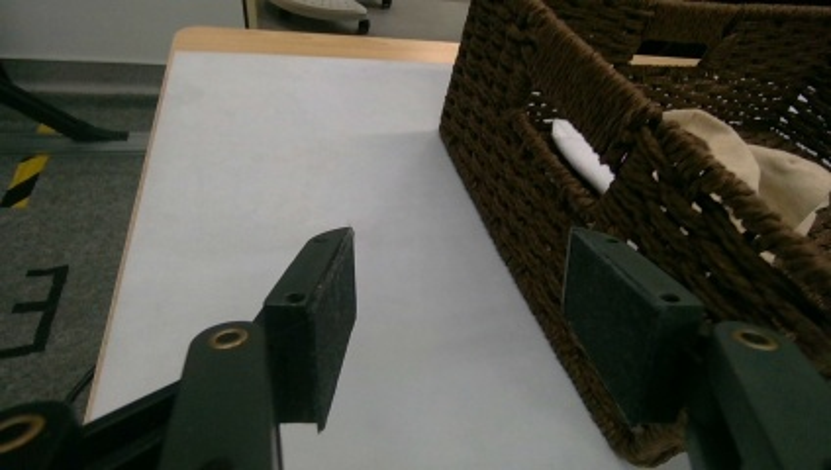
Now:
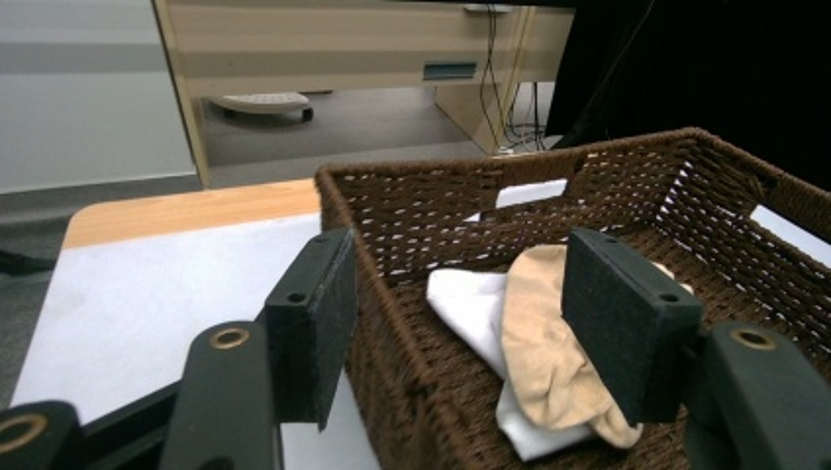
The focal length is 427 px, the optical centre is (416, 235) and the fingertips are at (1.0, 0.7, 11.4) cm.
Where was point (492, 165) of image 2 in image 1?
[647, 3]
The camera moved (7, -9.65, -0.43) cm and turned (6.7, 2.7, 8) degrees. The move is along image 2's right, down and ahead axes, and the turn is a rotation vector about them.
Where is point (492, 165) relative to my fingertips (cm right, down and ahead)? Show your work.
In image 1: (647, 3)
Lens distortion: small
Without the rotation = (647, 3) rotated by (-6.7, -2.7, -8) degrees = (581, 42)
Disparity in y = 42 − 165 = -123 px
Pixels from centre = 42 − 235 = -193 px
Depth = (focal length × move down − pixels from centre × move ahead) ÷ disparity = (427 × (-9.65) − (-193) × (-0.43)) ÷ (-123) = (-4120.55 − 82.99) ÷ (-123) = -4203.54 ÷ (-123) = 34.2 cm
Right of the camera = (x − centre x) × depth ÷ focal length = (492 − 416) × 34.2 ÷ 427 = 6.1 cm
Down from the camera = (y − centre y) × depth ÷ focal length = (165 − 235) × 34.2 ÷ 427 = -5.6 cm
Offset = (right, down, depth) − fingertips = (6.1, -5.6, 34.2) − (1.0, 0.7, 11.4) = (5.1, -6.3, 22.8) cm
Between the fingers? no
